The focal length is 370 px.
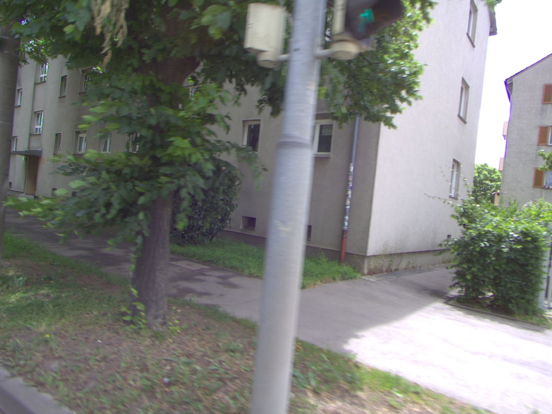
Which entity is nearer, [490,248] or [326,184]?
[490,248]

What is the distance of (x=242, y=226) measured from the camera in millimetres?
10770

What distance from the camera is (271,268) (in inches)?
286

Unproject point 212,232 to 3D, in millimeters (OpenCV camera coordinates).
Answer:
(-1474, 579, 8835)

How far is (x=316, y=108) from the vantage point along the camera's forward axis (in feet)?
6.99

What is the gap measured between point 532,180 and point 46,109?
30.0 meters

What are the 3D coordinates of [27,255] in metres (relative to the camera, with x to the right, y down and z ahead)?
(-4.21, 0.79, 6.59)

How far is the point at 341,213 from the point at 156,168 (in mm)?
5920

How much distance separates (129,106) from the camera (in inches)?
113

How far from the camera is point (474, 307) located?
22.7 feet

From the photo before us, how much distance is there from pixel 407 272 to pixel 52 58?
8854 millimetres

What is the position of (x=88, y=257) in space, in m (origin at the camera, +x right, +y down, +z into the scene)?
(-3.41, 0.89, 7.02)

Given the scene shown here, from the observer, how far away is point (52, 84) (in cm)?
2012

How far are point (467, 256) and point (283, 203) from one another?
6266 mm

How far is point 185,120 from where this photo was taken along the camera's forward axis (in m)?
3.18

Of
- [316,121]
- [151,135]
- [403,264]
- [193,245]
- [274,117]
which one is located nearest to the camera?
[316,121]

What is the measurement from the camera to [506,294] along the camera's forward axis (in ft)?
21.7

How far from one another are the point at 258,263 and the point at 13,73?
4.86 metres

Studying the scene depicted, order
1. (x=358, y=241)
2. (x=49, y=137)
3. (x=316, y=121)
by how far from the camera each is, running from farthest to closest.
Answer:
(x=49, y=137) → (x=358, y=241) → (x=316, y=121)

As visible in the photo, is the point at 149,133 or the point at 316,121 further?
the point at 149,133

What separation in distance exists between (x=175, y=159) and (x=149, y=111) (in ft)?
1.42

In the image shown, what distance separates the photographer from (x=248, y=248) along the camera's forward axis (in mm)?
9029

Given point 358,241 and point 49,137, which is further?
point 49,137
